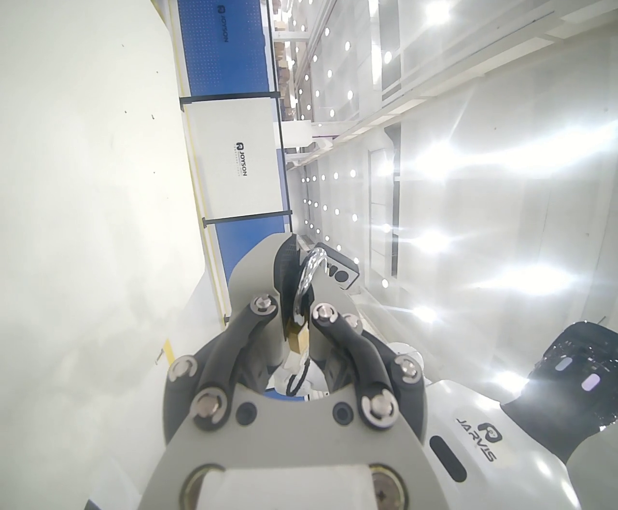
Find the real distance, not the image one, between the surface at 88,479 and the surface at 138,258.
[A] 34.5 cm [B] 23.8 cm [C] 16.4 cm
[B] 23.8 cm
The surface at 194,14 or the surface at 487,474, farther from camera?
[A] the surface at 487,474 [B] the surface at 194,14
[B] the surface at 194,14
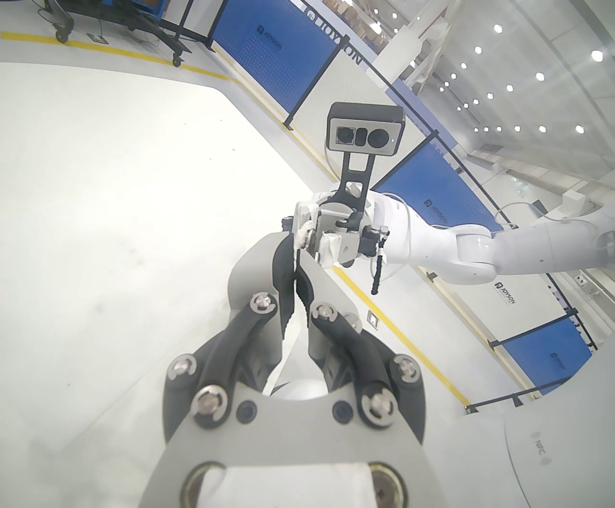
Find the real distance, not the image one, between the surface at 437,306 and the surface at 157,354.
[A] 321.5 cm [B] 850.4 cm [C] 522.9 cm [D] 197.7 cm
[A] 321.5 cm
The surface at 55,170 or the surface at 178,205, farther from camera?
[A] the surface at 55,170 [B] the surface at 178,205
[B] the surface at 178,205
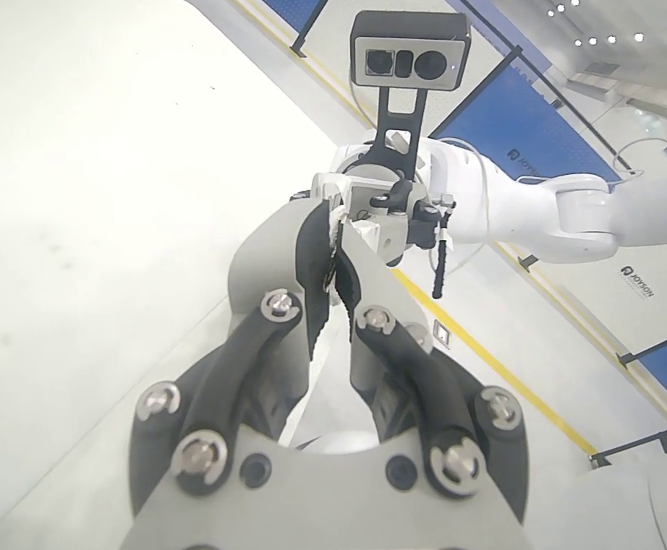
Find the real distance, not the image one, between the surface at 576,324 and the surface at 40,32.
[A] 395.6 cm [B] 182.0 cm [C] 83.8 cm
[A] 395.6 cm
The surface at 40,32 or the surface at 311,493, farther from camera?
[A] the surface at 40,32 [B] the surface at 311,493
[A] the surface at 40,32
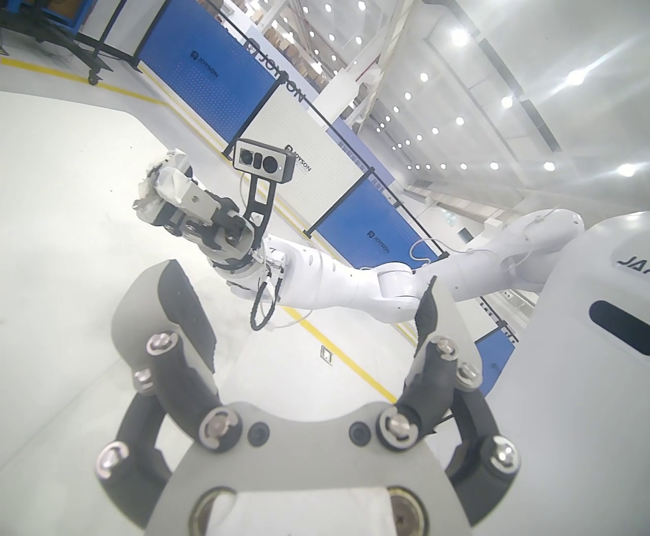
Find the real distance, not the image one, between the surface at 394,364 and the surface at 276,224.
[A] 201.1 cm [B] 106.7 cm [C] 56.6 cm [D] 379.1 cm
[A] 201.1 cm
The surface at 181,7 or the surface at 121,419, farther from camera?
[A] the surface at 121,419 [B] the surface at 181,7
[B] the surface at 181,7
